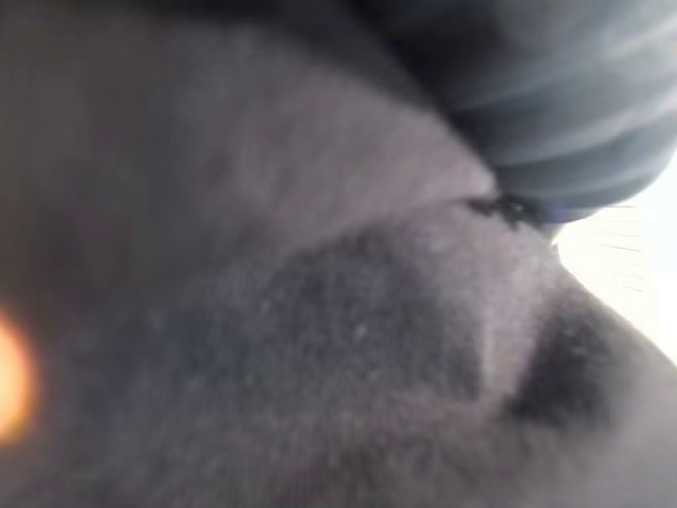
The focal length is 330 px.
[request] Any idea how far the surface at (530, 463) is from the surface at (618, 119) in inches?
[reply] Roughly 3.4 inches.
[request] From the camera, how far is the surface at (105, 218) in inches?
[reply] Roughly 2.8 inches.
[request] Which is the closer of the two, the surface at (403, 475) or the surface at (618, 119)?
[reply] The surface at (403, 475).
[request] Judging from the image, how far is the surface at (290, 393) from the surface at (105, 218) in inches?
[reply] Roughly 2.1 inches.
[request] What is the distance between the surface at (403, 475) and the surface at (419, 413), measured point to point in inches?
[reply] Roughly 0.5 inches.
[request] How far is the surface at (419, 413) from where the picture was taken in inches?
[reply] Roughly 2.8 inches.
